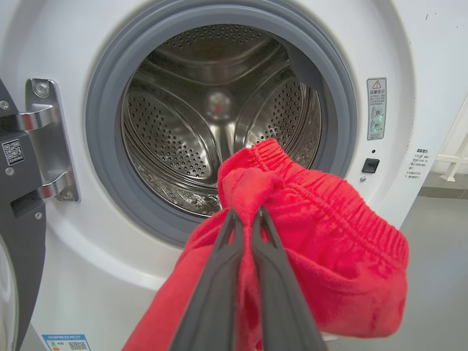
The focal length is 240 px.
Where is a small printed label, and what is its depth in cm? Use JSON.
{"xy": [377, 84], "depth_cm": 27.3}
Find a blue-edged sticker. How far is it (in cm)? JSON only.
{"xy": [65, 339], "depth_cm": 36.1}
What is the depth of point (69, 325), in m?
0.349
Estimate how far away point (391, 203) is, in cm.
35.4
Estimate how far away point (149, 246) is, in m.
0.336
